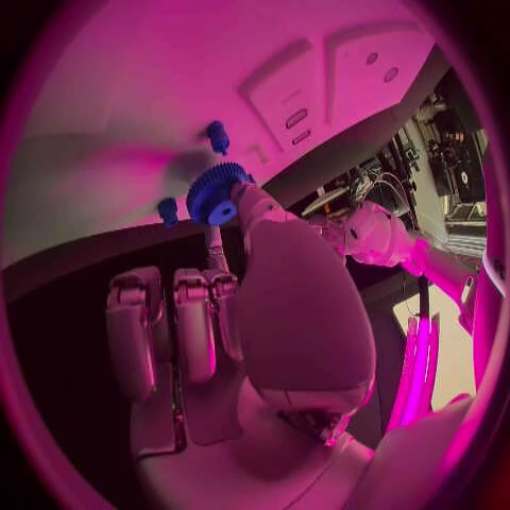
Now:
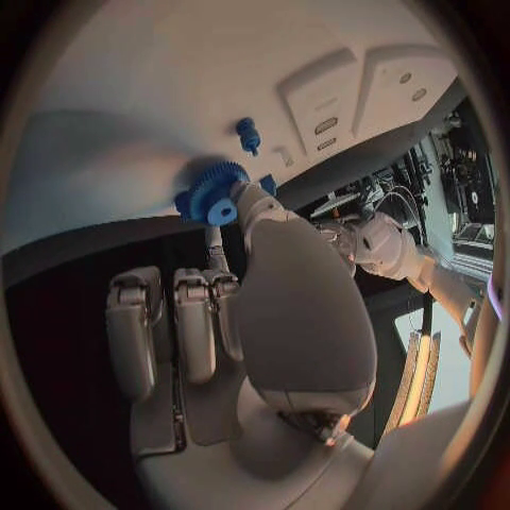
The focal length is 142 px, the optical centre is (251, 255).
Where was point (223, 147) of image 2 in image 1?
[197, 151]
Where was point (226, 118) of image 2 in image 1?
[196, 124]
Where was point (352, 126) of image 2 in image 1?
[325, 117]
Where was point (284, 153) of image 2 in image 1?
[259, 151]
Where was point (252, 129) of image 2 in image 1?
[221, 131]
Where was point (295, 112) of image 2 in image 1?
[261, 109]
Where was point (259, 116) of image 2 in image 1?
[227, 118]
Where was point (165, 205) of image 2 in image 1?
[150, 213]
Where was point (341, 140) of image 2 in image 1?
[317, 132]
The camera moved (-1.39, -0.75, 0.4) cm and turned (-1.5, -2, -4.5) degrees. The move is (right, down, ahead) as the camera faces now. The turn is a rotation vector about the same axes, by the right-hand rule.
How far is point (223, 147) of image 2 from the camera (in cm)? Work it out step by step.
Match in image 1: (197, 151)
Lens distortion: too large to triangulate
Estimated depth ≈ 10.0 cm
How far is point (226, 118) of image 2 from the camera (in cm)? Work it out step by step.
Match in image 1: (196, 124)
Lens distortion: too large to triangulate
Estimated depth ≈ 7.5 cm
